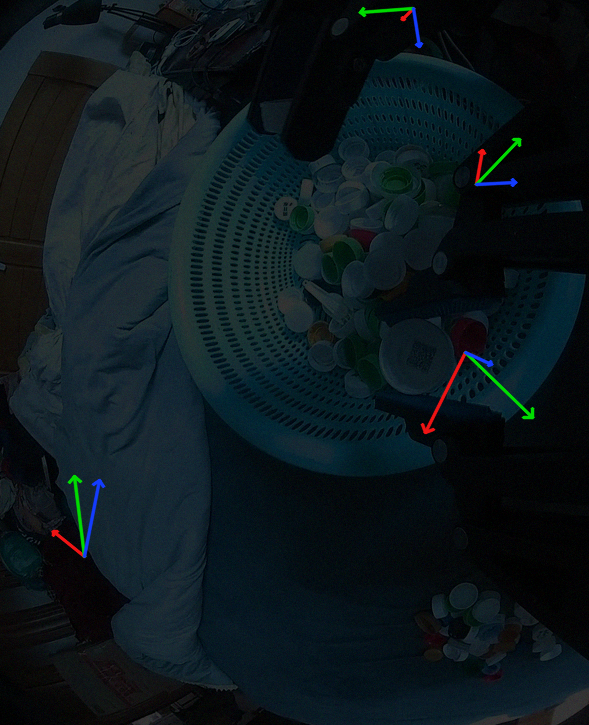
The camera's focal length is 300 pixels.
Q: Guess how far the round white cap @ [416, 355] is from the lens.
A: 4.1 in
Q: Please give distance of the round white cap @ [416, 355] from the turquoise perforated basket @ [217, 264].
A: 10.5 in
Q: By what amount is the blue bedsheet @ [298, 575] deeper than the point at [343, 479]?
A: 2.0 in
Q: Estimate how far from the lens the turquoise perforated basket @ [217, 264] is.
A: 12.2 in
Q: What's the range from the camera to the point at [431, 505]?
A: 9.5 in
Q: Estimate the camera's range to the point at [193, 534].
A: 17.2 in
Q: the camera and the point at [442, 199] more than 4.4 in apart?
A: yes
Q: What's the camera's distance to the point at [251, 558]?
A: 16.2 in
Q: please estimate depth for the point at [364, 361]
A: 9.5 in
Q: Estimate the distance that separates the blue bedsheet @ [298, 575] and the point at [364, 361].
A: 13.4 in
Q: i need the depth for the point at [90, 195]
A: 18.1 in
